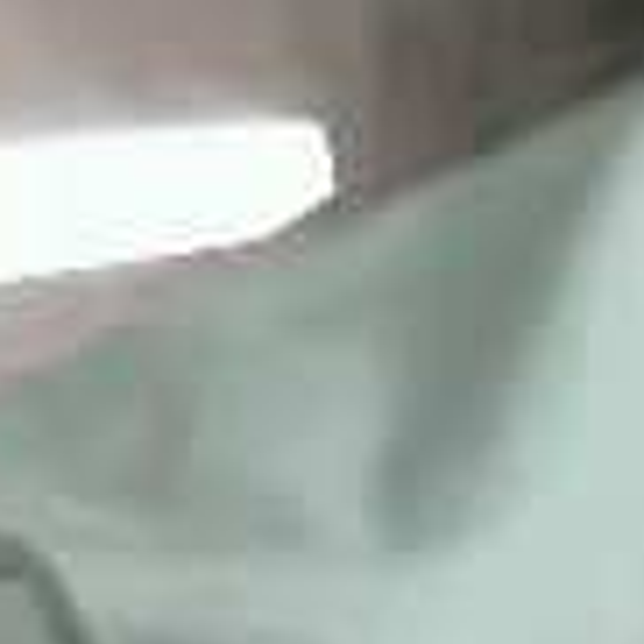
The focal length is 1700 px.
### How far off is the point at 138,293 from the point at 314,145?
(A) 3 centimetres (B) 5 centimetres
(B) 5 centimetres

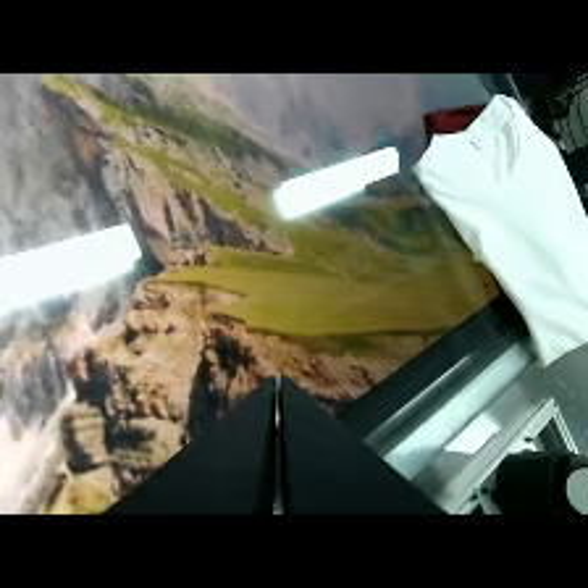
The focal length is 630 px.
### How far off is the point at 161,423 from the point at 481,195?
(A) 43 centimetres (B) 85 centimetres (C) 60 centimetres
(C) 60 centimetres

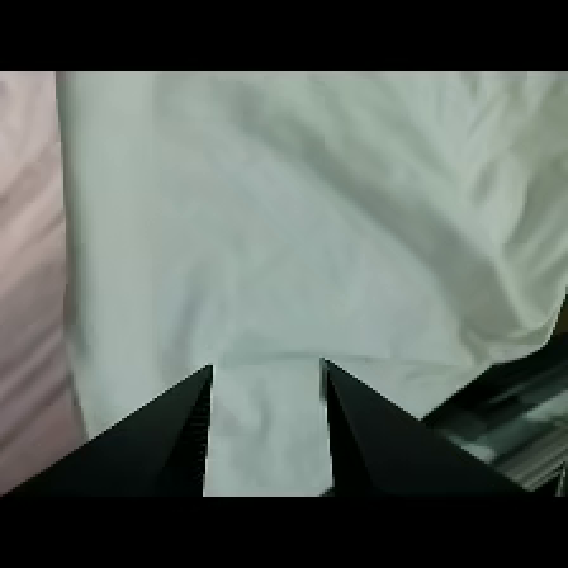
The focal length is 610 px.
### How far off is the point at 498,414 from the point at 92,406?
(A) 68 centimetres (B) 47 centimetres
(B) 47 centimetres

